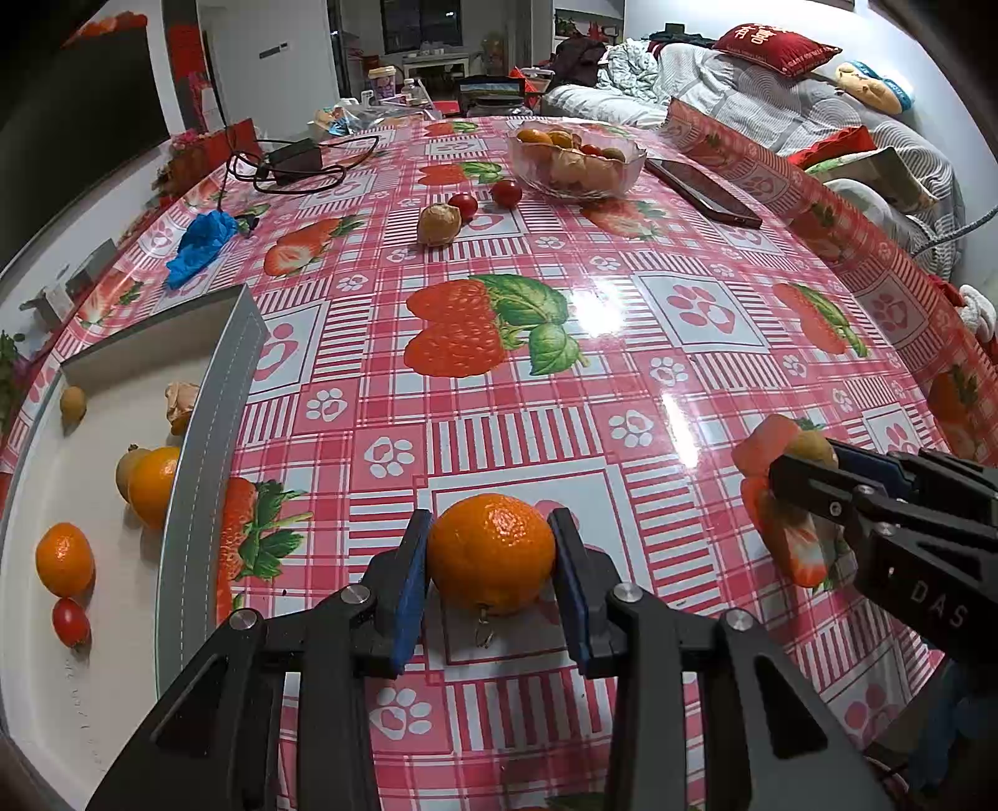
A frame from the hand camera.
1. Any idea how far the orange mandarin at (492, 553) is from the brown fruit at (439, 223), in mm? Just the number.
204
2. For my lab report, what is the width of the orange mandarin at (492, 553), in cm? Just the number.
3.3
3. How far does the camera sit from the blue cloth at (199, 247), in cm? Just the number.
26.1
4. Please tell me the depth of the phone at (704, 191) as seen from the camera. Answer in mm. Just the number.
298
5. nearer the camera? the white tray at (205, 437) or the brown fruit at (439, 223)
white tray
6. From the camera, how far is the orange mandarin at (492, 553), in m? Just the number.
0.091
